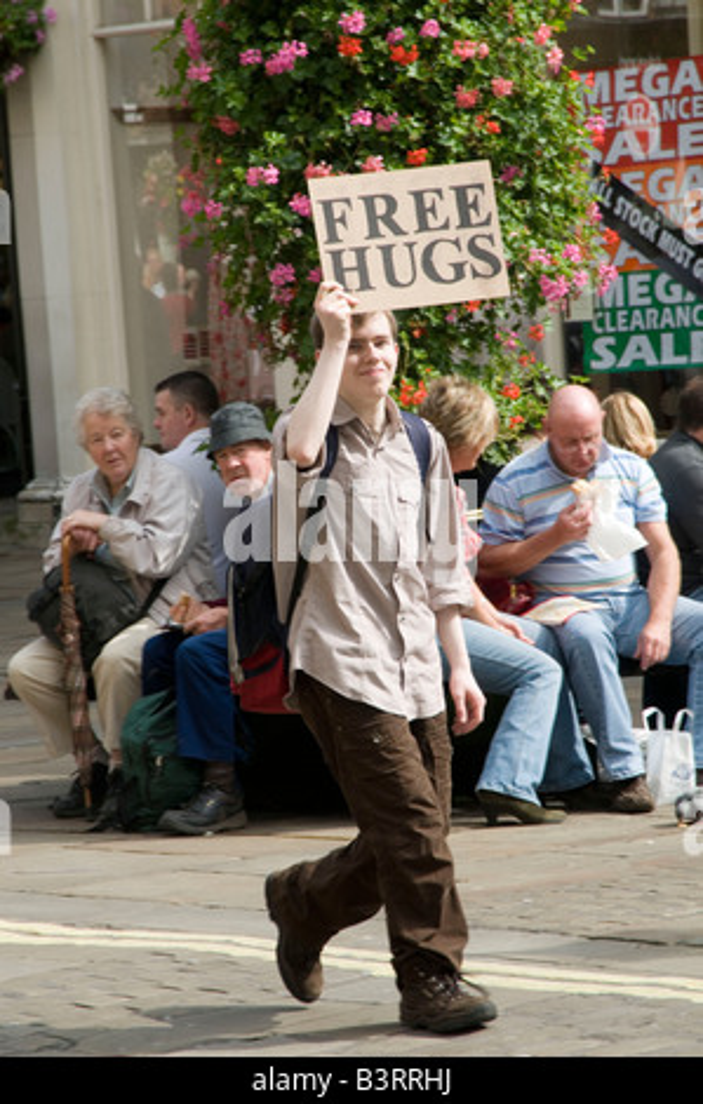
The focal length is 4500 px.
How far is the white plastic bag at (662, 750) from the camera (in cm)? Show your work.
Endpoints: (655, 708), (663, 806)
Physical size ≈ 34.3 cm
Size in the image = √((663 − 655)² + (806 − 708)²) = 98 px
Distance from the camera = focal length × physical size / size in the image = 4500 × 34.3 / 98 = 1575.0 cm
